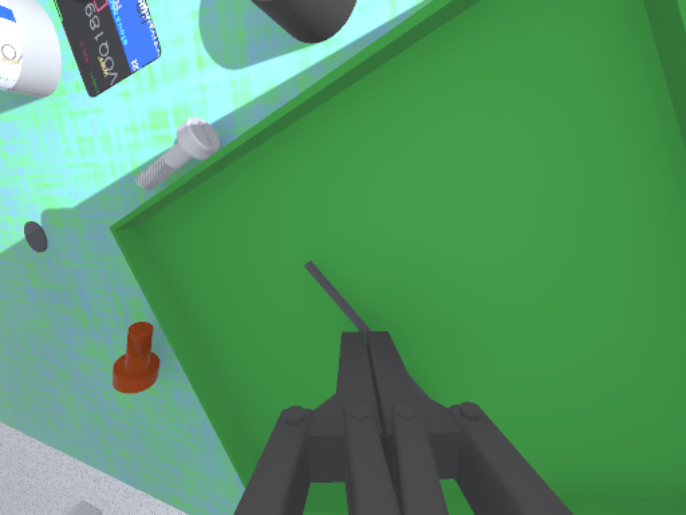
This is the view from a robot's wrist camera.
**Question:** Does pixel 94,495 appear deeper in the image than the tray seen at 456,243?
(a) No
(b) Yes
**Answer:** (b)

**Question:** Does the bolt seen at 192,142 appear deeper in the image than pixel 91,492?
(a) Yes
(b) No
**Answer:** (b)

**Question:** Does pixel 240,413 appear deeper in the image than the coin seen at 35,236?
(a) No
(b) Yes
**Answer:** (a)

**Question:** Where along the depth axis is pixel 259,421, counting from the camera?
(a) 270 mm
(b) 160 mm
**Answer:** (b)

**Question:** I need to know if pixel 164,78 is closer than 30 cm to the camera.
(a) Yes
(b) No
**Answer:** (a)

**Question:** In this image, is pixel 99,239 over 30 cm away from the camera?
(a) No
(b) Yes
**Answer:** (a)

